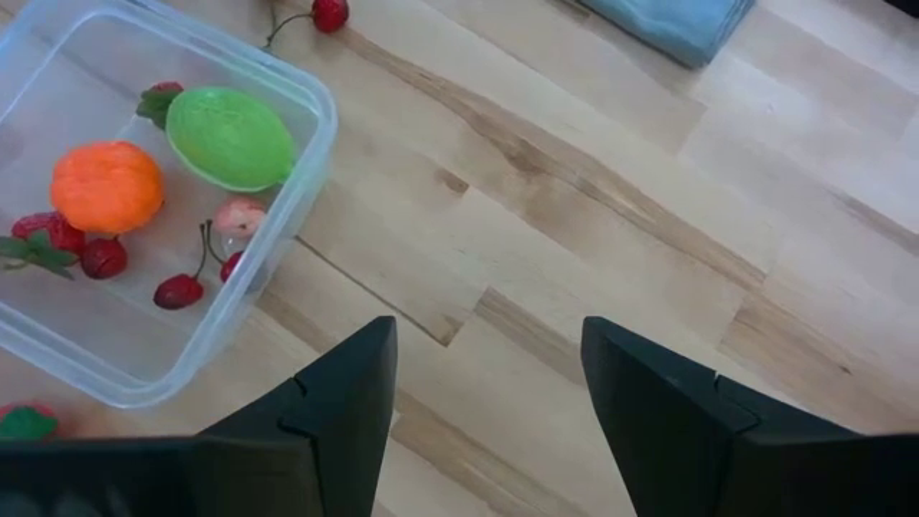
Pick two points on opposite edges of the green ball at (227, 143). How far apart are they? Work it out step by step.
True span ≈ 5.0 cm
Edges: (210, 179), (251, 96)
Span in the image = √((251 − 210)² + (179 − 96)²) = 93 px
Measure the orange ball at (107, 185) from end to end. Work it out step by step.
True span ≈ 4.9 cm
Edges: (107, 141), (107, 233)
Span in the image = 233 − 141 = 92 px
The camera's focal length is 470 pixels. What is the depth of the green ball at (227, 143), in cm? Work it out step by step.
Depth = focal length × true span ÷ span in the image = 470 × 5.0 ÷ 93 = 25.3 cm
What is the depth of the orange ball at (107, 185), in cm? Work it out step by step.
Depth = focal length × true span ÷ span in the image = 470 × 4.9 ÷ 92 = 25.0 cm
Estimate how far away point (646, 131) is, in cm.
29.6
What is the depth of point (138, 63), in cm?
29.8
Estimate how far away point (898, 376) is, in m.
0.268
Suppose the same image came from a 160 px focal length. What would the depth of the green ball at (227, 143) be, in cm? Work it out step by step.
Depth = focal length × true span ÷ span in the image = 160 × 5.0 ÷ 93 = 8.6 cm
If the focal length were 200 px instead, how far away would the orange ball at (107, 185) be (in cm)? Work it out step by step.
Depth = focal length × true span ÷ span in the image = 200 × 4.9 ÷ 92 = 10.7 cm
